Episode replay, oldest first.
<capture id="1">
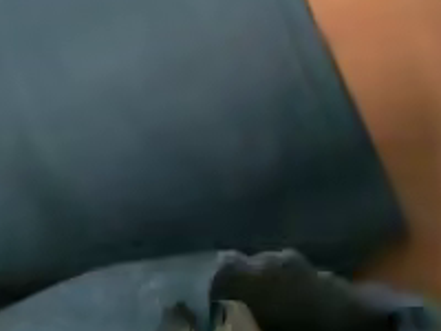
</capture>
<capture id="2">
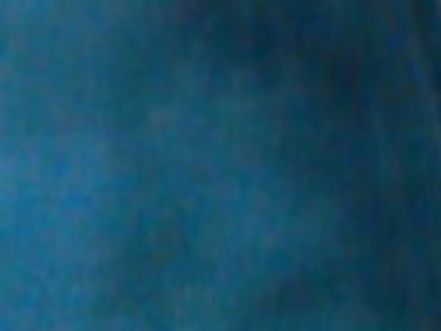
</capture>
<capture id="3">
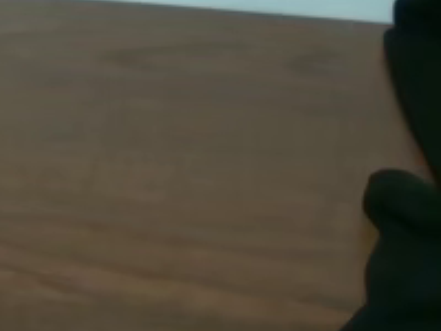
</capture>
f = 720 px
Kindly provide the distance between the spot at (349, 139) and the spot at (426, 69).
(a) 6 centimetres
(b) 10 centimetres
b
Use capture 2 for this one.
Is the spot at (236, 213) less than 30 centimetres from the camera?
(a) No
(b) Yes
b
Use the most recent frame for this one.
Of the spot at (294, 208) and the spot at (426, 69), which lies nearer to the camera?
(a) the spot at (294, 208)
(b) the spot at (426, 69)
a
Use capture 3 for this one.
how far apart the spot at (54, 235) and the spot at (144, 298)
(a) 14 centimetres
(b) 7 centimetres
b
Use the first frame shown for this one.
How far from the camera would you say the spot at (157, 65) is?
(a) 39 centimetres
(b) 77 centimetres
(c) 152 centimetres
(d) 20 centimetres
a
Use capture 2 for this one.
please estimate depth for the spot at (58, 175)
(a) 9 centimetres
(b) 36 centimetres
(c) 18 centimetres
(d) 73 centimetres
c
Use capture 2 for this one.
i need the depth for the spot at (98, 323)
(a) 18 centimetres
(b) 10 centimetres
a
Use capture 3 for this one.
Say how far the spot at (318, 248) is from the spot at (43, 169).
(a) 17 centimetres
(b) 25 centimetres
a
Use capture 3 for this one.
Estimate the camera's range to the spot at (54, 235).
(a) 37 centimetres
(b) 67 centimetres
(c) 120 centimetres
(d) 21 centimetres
a
